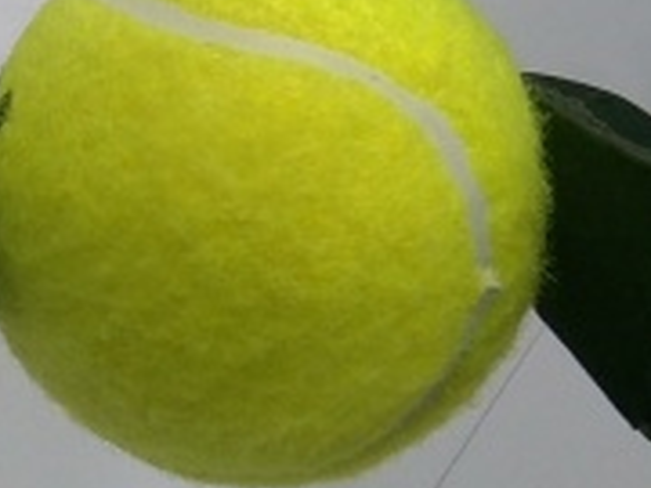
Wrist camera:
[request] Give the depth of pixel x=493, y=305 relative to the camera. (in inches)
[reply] about 2.8 inches
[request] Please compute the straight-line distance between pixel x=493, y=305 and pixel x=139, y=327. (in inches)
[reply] about 1.2 inches
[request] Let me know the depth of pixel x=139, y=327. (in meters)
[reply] about 0.062 meters
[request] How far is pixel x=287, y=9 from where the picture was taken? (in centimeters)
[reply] about 6.1 centimeters
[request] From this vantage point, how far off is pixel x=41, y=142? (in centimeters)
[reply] about 6.3 centimeters
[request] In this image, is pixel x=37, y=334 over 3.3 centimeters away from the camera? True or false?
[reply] true
